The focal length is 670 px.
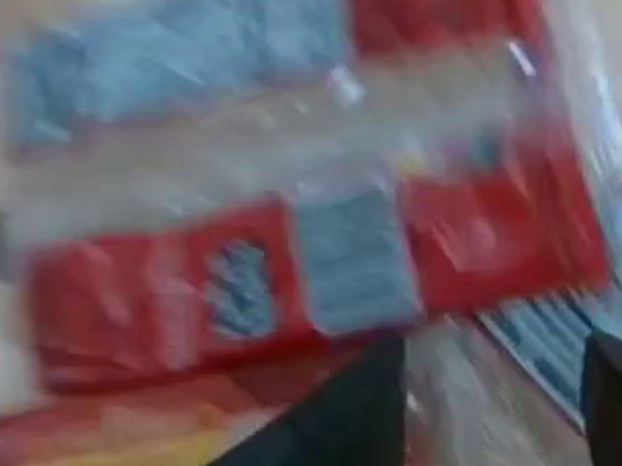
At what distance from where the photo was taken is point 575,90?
16.3cm

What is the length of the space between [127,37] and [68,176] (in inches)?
1.74

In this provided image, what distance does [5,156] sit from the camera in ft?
0.736

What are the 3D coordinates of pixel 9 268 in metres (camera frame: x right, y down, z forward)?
(-0.090, 0.011, 0.220)

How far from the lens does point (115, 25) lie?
0.210 m

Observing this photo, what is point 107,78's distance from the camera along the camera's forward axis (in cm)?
20.5

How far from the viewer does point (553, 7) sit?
16.7 centimetres

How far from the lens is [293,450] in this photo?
0.067m

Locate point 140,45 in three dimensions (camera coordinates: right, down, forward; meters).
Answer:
(-0.048, -0.054, 0.203)

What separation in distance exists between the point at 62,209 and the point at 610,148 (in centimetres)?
15.6

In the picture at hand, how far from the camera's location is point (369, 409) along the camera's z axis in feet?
0.248

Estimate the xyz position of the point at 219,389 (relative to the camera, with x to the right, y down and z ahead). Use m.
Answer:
(-0.021, 0.037, 0.162)

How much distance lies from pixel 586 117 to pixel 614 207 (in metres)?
0.025

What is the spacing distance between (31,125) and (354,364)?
0.536 feet

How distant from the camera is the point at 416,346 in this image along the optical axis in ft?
0.564

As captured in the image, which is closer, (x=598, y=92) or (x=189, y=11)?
(x=598, y=92)

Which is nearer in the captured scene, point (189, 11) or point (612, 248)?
point (612, 248)

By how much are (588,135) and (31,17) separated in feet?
0.572

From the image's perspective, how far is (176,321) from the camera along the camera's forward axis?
16.2cm

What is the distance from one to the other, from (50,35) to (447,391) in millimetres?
160
